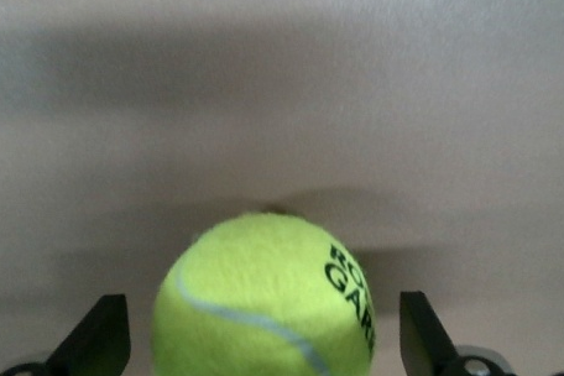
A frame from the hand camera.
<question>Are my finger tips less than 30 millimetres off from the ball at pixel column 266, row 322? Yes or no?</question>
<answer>no</answer>
